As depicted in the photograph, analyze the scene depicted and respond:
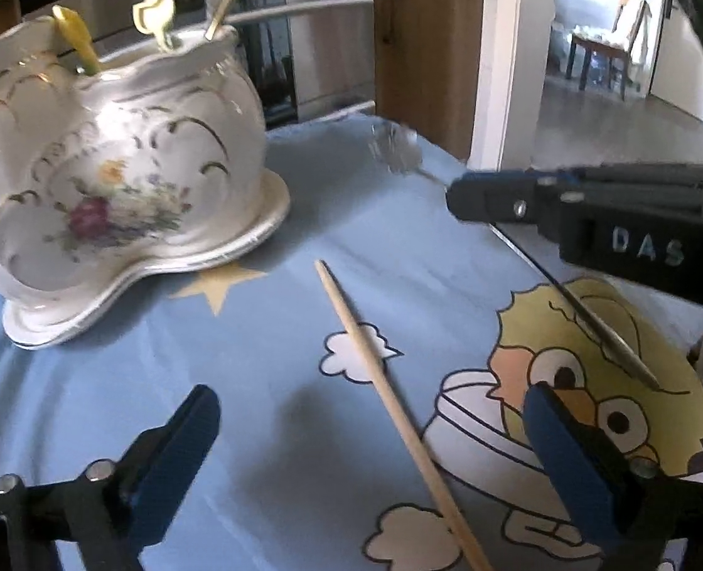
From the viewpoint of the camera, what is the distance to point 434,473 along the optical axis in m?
0.121

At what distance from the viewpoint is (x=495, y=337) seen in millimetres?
160

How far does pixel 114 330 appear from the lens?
0.172m

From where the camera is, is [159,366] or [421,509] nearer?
[421,509]

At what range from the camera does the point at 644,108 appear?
7.070 ft

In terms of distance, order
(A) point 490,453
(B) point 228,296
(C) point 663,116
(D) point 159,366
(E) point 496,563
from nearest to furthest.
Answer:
(E) point 496,563, (A) point 490,453, (D) point 159,366, (B) point 228,296, (C) point 663,116

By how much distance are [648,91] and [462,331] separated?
3.824m

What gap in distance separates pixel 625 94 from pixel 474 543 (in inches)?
135.90

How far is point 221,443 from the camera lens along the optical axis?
0.132 metres

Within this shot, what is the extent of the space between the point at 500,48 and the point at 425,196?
3.036ft

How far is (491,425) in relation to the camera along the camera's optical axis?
0.132 metres

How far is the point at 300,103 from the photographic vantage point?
625 mm

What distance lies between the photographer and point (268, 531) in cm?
10.7

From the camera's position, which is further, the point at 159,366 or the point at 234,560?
the point at 159,366

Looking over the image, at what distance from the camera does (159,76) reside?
0.118 meters

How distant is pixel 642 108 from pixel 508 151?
7.432ft

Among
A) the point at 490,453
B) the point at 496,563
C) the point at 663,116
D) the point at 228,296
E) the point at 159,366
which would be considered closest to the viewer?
the point at 496,563

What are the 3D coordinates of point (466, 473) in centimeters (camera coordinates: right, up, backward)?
(4.0, -6.6, -12.0)

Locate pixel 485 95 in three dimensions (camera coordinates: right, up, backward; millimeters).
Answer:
(386, 555, -981)

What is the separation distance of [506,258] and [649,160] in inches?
80.26

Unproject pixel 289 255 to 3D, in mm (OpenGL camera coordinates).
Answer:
(-34, 16, -206)

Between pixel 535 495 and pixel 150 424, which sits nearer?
pixel 535 495

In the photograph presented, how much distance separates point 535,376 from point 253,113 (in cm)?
17.1
